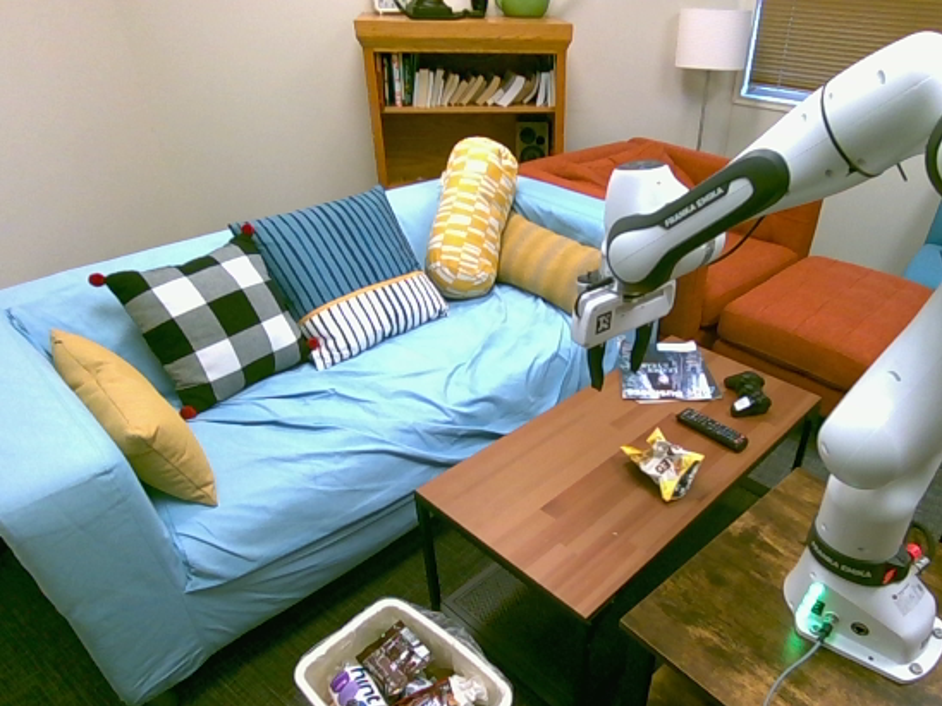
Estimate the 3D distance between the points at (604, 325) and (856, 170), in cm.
40.9
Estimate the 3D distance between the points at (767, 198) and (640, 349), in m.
0.424
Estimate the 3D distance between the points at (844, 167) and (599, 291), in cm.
38.1
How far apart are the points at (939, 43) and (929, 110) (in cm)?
5.6
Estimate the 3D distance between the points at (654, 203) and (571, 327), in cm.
21.2
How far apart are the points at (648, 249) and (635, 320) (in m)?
0.242
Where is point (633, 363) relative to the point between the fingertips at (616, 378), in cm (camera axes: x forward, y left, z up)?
1.6, -3.1, 2.7
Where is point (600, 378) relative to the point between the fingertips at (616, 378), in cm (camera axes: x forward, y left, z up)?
-4.8, 2.9, -0.2
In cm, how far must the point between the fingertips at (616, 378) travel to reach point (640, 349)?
6.2
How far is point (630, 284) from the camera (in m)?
0.860
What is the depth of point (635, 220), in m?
0.831
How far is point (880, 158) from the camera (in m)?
0.682
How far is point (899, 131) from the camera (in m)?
0.650
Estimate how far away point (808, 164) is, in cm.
70.6
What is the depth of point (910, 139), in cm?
66.0
